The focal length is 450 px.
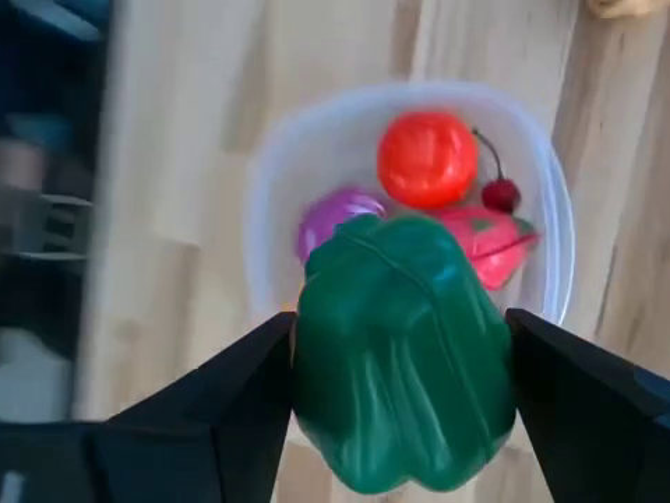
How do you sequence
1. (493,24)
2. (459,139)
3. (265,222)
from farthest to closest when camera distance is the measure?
(265,222) → (493,24) → (459,139)

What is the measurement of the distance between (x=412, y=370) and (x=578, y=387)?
2.8 cm

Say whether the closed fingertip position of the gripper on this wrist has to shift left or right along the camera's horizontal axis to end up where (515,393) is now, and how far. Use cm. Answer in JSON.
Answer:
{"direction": "right", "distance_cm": 2.1}

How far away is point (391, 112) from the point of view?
0.925ft

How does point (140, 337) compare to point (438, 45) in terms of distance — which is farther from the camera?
point (140, 337)

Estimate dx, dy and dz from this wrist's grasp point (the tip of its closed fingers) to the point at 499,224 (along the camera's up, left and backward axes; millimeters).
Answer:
(32, -64, -113)

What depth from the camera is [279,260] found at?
0.32 metres

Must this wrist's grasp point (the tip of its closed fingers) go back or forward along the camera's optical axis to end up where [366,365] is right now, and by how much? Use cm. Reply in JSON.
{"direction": "back", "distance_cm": 2.4}

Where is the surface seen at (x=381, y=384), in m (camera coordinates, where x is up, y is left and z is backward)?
(-0.025, -0.009, -0.083)

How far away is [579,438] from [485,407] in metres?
0.02

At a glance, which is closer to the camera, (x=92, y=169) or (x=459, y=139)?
(x=459, y=139)

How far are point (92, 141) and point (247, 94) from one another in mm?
148

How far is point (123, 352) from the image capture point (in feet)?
1.23

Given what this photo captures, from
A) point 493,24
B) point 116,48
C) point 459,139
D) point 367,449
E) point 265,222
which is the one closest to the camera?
point 367,449

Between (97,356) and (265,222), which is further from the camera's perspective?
(97,356)

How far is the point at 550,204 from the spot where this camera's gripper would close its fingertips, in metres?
0.17

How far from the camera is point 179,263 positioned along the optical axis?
34.8cm

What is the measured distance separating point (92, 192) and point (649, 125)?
0.39 metres

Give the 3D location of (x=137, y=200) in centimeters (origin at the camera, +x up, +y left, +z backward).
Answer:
(3.9, 15.2, -35.9)

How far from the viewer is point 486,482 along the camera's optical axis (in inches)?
10.65

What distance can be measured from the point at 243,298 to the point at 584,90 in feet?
0.83

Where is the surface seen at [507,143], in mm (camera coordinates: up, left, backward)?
(62, -100, -256)

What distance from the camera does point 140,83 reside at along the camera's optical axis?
1.154 ft

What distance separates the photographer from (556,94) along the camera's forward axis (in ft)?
0.81

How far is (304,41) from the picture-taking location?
0.987 feet

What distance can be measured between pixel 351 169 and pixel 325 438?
22.4 cm

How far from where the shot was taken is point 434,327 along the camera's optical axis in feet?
0.27
